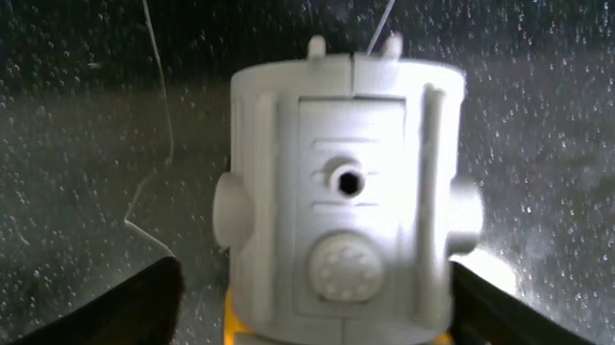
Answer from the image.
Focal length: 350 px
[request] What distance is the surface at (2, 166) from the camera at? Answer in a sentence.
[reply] It's roughly 12.5 cm from the lens.
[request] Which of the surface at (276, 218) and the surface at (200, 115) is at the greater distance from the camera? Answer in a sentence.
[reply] The surface at (200, 115) is the farther one.
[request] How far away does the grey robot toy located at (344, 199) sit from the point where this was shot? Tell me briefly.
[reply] Estimated at 6.8 cm.
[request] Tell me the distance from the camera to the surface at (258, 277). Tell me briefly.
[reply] 6.9 cm from the camera.
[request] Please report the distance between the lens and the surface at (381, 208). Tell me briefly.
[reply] Close to 6.8 cm.
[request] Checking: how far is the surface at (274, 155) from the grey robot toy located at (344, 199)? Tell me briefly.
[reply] Just about 1.6 cm.
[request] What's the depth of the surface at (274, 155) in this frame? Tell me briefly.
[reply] Close to 6.7 cm.
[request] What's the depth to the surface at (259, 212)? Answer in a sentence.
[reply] It's roughly 6.8 cm from the lens.
